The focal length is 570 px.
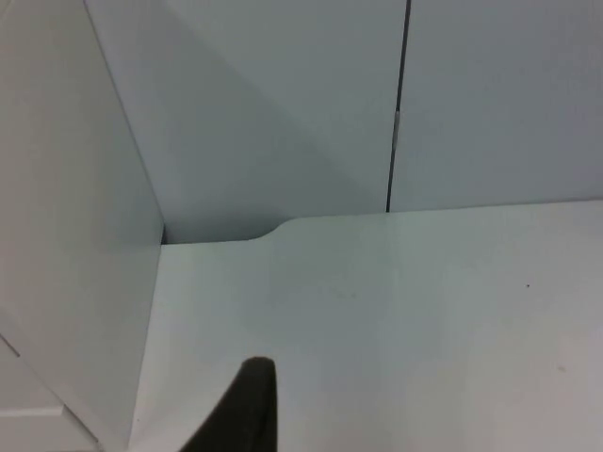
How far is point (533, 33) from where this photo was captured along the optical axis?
0.480 meters

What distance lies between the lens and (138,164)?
562mm

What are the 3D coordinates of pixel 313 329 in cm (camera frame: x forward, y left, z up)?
(55.9, -1.3, -8.5)

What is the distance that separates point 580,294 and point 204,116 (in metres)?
0.403

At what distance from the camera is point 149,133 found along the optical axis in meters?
0.550

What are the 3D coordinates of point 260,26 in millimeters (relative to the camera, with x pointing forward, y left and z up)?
(469, 32, 175)

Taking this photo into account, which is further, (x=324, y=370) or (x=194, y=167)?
(x=194, y=167)

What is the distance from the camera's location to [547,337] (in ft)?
1.773

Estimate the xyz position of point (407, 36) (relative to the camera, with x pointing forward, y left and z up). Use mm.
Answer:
(478, -89, 171)

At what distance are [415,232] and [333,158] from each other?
0.421 feet

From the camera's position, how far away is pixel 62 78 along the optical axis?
1.322 feet

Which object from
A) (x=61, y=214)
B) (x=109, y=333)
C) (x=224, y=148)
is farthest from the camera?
(x=224, y=148)

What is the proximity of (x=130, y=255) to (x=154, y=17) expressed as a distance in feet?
0.677

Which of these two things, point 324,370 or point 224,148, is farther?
point 224,148

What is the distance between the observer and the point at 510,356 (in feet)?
1.738

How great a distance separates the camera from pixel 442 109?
0.540 metres

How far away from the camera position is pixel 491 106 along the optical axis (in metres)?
0.540

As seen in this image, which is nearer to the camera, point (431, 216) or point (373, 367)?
point (373, 367)

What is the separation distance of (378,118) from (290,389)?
26.6 centimetres

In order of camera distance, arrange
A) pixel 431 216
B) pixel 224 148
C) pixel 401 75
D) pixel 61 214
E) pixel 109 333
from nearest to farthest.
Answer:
pixel 61 214, pixel 109 333, pixel 401 75, pixel 224 148, pixel 431 216

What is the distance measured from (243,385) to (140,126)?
48.4 cm

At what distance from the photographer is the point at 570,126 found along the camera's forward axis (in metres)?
0.563

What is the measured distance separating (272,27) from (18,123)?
0.722 ft
